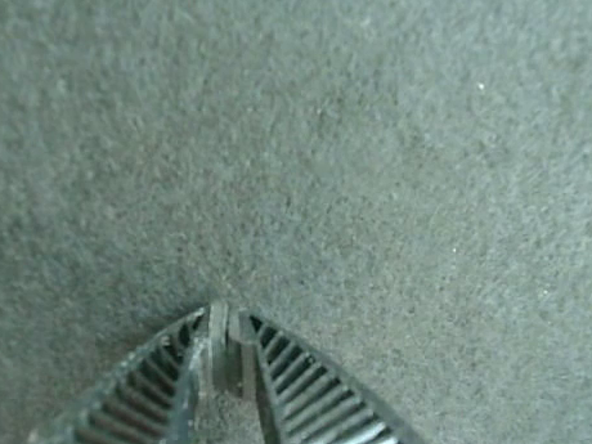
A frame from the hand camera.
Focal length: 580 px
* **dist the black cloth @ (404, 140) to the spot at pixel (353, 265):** 0.04 meters.
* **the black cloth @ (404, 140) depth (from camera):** 0.16 meters.
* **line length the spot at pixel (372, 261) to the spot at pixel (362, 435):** 0.07 meters.
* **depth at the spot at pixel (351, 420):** 0.10 meters.
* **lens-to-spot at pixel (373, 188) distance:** 0.16 meters.
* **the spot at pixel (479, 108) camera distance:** 0.16 meters.
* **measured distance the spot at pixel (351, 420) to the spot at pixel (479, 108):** 0.10 meters.
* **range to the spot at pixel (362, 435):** 0.09 meters.
